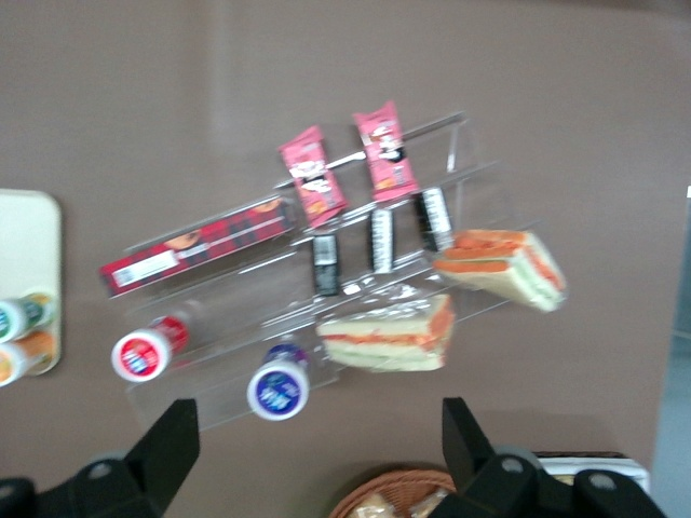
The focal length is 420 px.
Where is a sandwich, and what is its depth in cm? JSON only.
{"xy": [505, 262], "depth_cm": 37.8}
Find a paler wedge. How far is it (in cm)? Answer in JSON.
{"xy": [389, 332], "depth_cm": 40.3}
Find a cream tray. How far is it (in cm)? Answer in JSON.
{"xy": [27, 248], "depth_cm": 59.4}
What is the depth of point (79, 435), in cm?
62.4
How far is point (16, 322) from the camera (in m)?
0.523
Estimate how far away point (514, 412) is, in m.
0.655
